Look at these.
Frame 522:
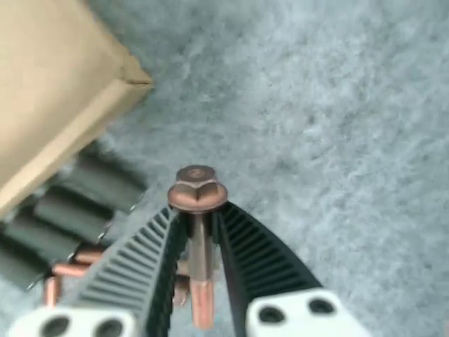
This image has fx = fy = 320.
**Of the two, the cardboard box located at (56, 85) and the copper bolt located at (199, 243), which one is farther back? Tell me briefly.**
That's the cardboard box.

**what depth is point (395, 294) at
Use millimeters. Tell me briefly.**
Point (395, 294) sits about 173 mm away.

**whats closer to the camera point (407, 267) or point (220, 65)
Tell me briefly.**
Point (220, 65) is closer.

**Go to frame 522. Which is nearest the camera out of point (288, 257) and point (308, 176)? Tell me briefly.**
Point (288, 257) is closer.

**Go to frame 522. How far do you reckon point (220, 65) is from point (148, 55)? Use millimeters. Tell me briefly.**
Straight line: 32 mm.

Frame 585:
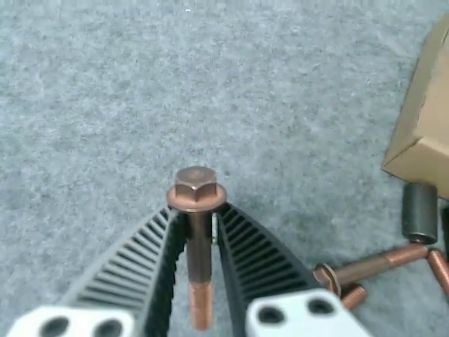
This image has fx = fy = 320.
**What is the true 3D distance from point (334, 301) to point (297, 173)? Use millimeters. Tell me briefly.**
Roughly 133 mm in a straight line.

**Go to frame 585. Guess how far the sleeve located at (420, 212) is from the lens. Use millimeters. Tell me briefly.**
The sleeve located at (420, 212) sits about 184 mm away.

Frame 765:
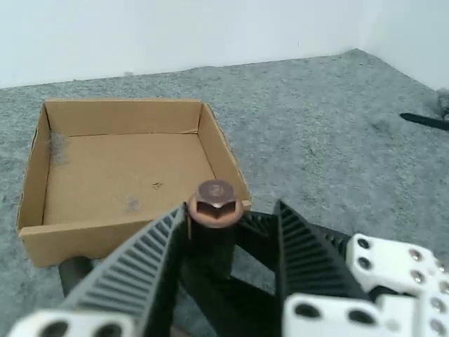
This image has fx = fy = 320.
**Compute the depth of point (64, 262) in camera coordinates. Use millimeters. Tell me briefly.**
Around 216 mm.

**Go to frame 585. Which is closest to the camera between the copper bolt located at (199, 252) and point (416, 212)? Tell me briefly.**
It's the copper bolt located at (199, 252).

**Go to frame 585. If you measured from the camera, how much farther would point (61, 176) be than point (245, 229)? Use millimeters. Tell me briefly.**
by 86 mm

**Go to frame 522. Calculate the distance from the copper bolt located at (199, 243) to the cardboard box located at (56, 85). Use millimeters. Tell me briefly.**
Straight line: 97 mm.

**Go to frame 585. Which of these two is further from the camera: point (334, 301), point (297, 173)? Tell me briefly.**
Point (297, 173) sits farther back.

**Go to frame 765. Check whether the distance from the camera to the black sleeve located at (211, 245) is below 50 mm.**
No.

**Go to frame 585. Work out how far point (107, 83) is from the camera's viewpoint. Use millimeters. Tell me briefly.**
Its depth is about 232 mm.

